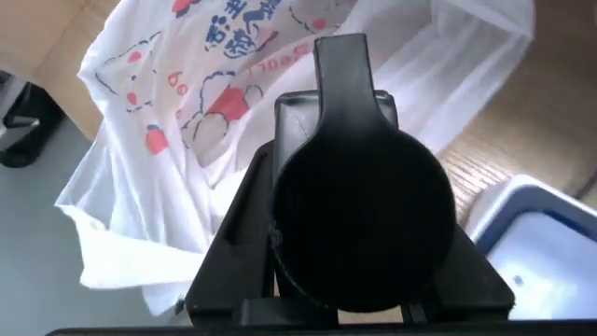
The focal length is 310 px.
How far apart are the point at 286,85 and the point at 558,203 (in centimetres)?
22.5

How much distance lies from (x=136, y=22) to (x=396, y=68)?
20.9 centimetres

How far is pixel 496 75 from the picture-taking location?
0.204 meters

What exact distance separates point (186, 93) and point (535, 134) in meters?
0.300

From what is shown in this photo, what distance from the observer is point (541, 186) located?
0.551 feet

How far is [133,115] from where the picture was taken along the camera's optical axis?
0.245m

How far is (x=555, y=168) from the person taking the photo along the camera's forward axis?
0.742ft

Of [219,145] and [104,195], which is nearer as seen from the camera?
[104,195]

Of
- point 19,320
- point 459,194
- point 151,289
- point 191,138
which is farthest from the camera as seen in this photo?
point 19,320

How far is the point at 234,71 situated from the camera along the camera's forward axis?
1.000ft

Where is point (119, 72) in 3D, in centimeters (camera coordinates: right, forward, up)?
(-13.1, 22.5, 7.0)

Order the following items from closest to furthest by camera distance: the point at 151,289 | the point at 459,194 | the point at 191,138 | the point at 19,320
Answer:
the point at 151,289 → the point at 459,194 → the point at 191,138 → the point at 19,320

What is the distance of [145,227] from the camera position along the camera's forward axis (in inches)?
8.26

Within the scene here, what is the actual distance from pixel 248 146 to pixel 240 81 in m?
0.066

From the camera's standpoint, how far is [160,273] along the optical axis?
0.178 meters

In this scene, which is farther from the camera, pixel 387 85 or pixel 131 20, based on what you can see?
pixel 387 85

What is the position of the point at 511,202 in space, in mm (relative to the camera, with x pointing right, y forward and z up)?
(123, 173, -20)

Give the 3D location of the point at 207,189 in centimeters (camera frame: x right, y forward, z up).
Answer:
(-8.5, 29.0, -2.2)

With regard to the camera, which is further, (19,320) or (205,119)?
(19,320)

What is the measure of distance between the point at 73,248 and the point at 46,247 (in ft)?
0.528

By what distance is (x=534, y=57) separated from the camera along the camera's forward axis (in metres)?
0.254

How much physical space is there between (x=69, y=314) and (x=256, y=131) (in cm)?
140.2

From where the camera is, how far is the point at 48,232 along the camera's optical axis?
136.1cm
